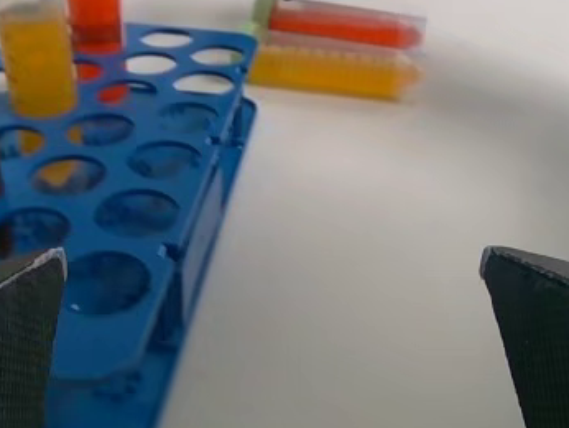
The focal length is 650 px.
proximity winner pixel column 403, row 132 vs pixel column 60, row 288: Pixel column 60, row 288.
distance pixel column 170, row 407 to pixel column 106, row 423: 0.022m.
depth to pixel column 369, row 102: 0.397m.
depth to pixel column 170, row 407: 0.207m.
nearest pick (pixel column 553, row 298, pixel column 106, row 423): Pixel column 553, row 298.
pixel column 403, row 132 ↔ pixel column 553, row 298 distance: 0.290m.
